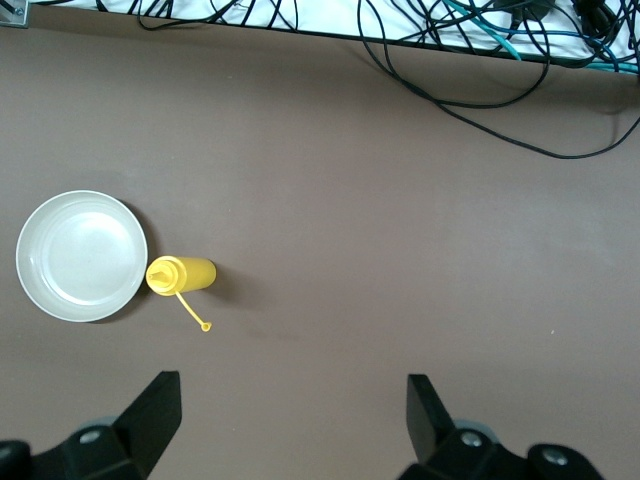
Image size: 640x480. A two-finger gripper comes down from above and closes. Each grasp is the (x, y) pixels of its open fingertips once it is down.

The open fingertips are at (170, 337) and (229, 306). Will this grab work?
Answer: No

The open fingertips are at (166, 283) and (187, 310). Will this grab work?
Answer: No

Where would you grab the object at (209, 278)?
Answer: [[148, 297], [197, 256]]

